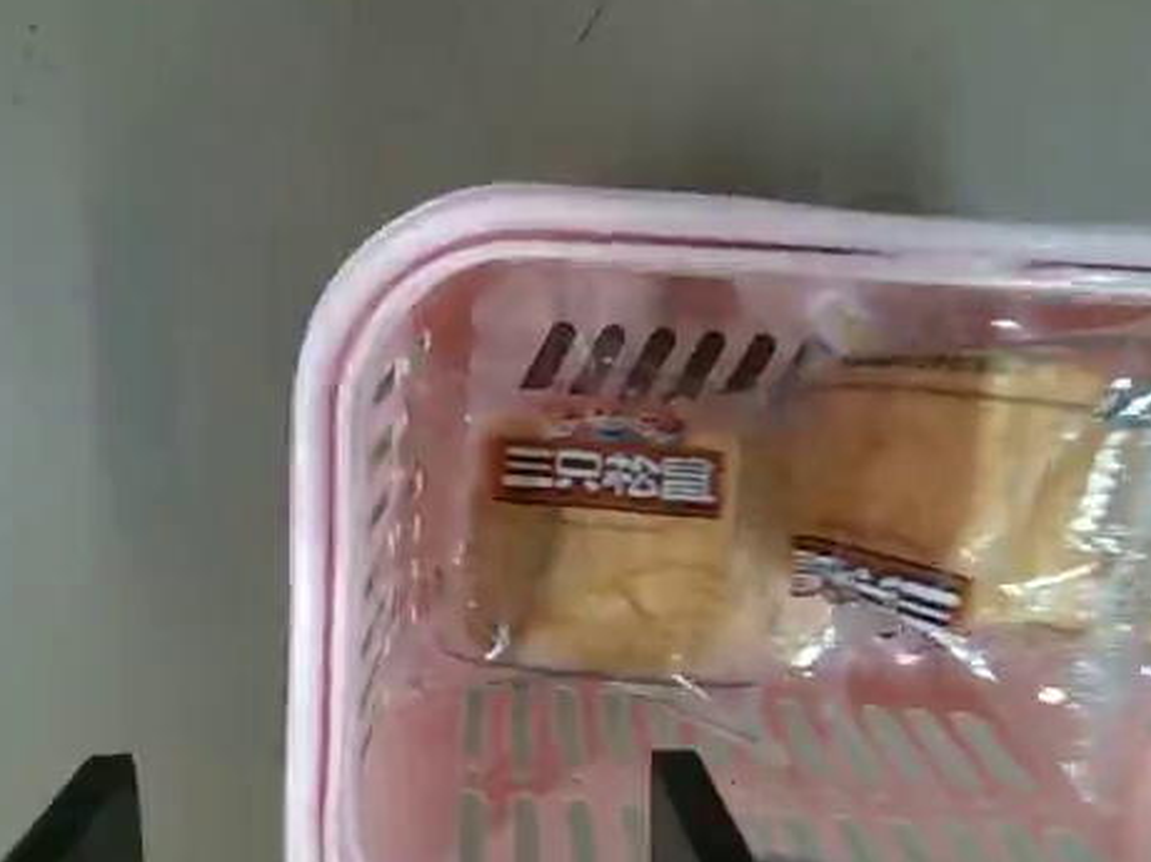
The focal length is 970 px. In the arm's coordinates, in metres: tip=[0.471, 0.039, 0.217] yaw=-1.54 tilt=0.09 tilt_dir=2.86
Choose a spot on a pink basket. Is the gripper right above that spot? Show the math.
Pink basket: pixel (465, 798)
Going straight down, the gripper lands at: (440, 522)
Gap right in the picture ≈ 0.007 m
Gap up in the picture ≈ -0.089 m
Picture right, in the arm's axes = (cos(yaw), sin(yaw)) = (cos(-1.54), sin(-1.54)) = (0.031, -1.000)
Picture up, in the arm's axes = (-sin(yaw), cos(yaw)) = (1.000, 0.031)
Move = gap right * picture right + gap up * picture up = 0.007 * (0.031, -1.000) + (-0.089) * (1.000, 0.031) = (-0.089, -0.010) m
Target = tip + move = (0.471, 0.039) + (-0.089, -0.010) = (0.382, 0.029) m
Distance to move = sqrt((-0.089)^2 + (-0.010)^2) = 0.090 m
Lined up (within 0.02 m)? 0.090 >= 0.02, so no
